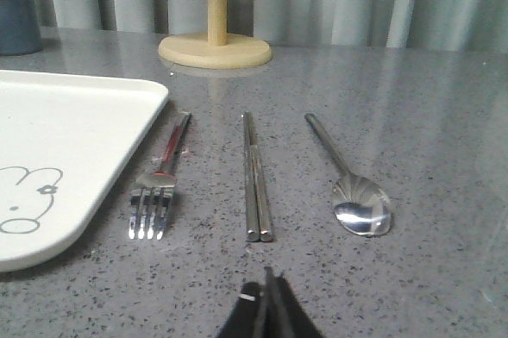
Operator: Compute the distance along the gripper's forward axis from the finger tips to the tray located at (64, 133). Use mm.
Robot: 232 millimeters.
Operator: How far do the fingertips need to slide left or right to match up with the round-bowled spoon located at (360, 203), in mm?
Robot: Right 60 millimeters.
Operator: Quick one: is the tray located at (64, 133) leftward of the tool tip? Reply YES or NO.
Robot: YES.
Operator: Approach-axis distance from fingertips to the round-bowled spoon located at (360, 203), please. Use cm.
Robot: 15 centimeters.
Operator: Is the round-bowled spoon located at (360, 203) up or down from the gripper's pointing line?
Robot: Down.
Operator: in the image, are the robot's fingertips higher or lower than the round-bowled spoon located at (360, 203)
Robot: Lower.
